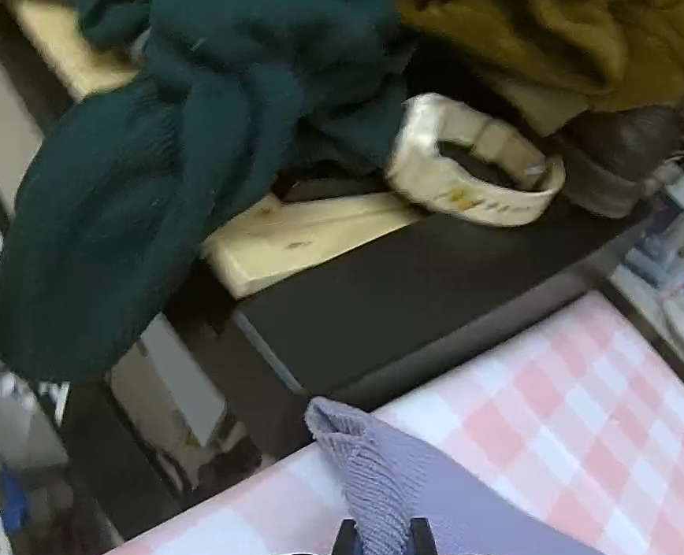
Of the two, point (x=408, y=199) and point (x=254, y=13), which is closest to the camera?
point (x=254, y=13)
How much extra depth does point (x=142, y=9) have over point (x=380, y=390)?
1.8 inches
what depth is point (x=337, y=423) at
7.3 inches
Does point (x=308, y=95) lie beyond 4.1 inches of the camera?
yes
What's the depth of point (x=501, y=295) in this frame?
10.3 inches
